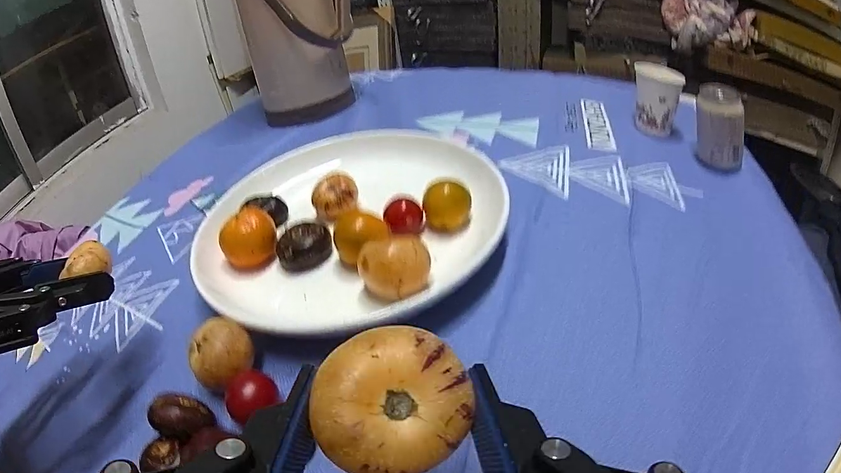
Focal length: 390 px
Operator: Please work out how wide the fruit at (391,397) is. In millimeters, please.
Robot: about 48 mm
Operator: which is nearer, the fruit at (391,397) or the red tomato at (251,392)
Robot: the fruit
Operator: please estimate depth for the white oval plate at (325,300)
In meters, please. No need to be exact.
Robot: about 0.26 m
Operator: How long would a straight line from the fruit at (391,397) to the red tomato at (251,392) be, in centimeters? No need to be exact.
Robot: about 12 cm
